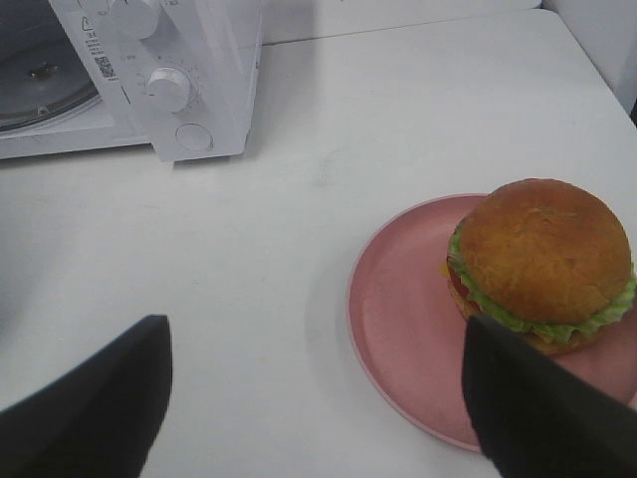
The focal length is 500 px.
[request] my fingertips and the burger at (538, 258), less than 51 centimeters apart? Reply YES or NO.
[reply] YES
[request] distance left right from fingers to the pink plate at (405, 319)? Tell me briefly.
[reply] Something like 7.3 centimeters right.
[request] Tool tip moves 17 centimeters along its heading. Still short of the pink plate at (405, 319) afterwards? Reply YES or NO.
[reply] YES
